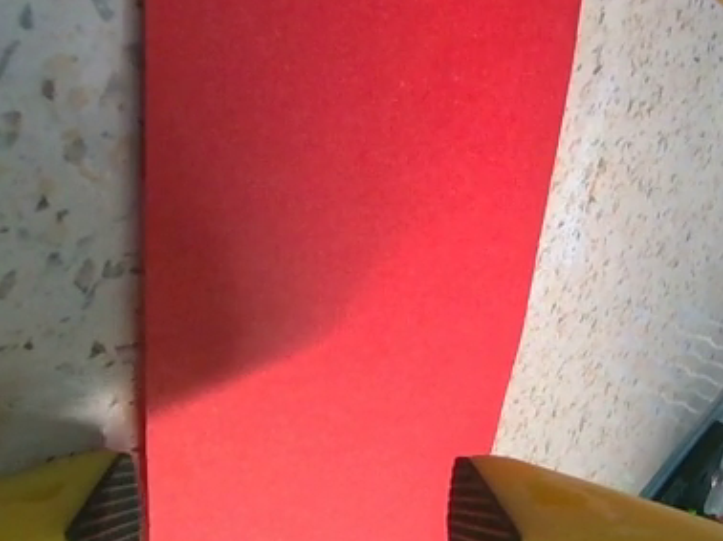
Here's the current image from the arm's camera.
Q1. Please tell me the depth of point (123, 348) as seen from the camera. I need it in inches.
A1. 3.4 inches.

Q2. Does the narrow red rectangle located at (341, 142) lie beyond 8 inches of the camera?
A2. Nope.

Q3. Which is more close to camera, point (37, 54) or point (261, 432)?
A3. Point (37, 54).

